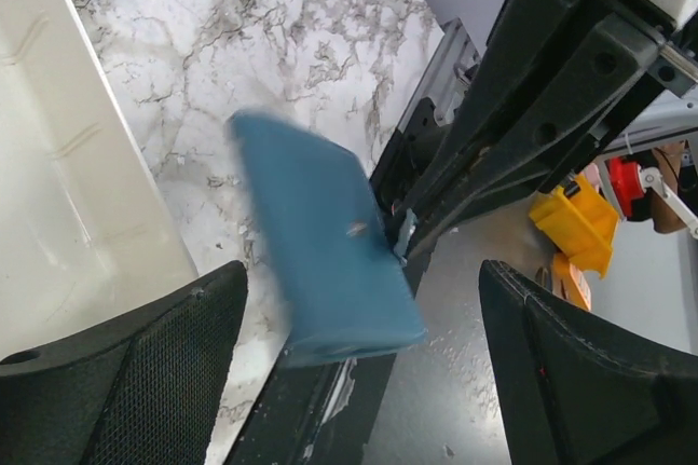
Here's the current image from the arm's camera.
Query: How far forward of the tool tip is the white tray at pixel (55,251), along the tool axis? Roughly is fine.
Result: 68 millimeters
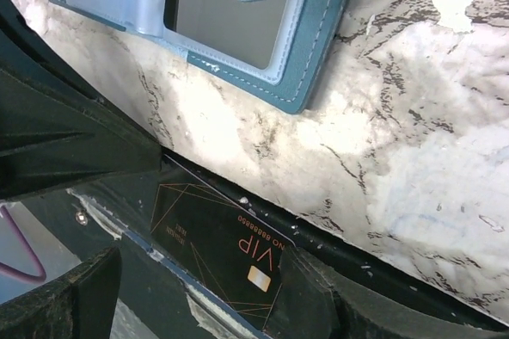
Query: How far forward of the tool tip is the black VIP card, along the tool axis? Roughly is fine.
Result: 19 millimeters
